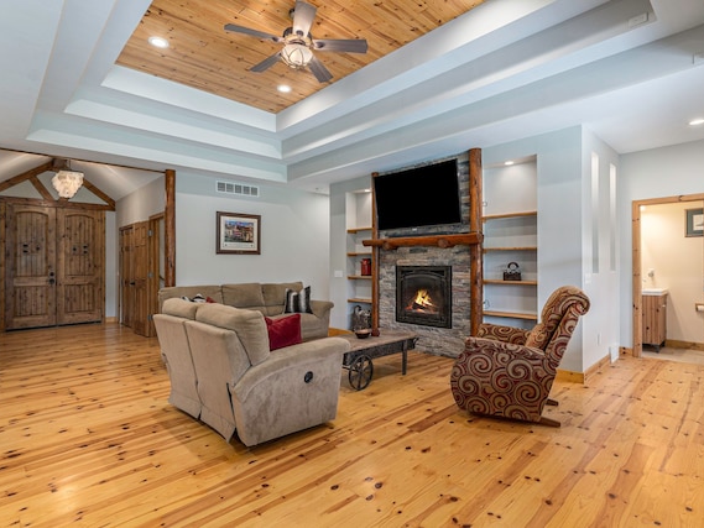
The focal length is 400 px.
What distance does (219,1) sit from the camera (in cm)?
324

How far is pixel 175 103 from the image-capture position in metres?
4.86

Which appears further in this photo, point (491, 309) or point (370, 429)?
point (491, 309)

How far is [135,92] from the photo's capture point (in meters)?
4.58

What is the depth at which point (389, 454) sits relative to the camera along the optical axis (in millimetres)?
2675

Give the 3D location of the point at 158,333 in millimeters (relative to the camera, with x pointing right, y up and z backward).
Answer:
(-1648, -593, -3498)

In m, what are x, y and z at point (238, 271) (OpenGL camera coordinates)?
(-1.99, -0.13, -7.14)

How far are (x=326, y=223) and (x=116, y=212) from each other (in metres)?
4.71

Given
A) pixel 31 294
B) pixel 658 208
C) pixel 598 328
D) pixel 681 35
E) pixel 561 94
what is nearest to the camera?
pixel 681 35

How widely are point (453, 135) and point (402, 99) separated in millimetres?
705

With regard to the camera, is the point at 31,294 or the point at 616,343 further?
the point at 31,294

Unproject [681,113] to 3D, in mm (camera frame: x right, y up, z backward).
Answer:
(3255, 1492, -3866)

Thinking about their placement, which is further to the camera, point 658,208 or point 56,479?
point 658,208

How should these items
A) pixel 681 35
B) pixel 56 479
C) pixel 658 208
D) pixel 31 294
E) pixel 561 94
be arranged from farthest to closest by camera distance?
pixel 31 294
pixel 658 208
pixel 561 94
pixel 681 35
pixel 56 479

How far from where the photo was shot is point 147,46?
391 centimetres

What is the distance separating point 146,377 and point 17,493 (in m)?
2.31

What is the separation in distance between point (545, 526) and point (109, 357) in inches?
219

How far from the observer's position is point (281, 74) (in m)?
4.45

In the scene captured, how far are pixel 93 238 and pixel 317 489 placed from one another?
8.77m

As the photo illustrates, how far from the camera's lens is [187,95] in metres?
4.95

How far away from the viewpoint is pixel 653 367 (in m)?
4.71

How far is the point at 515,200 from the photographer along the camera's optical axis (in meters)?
4.96

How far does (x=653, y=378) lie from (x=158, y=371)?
559 cm
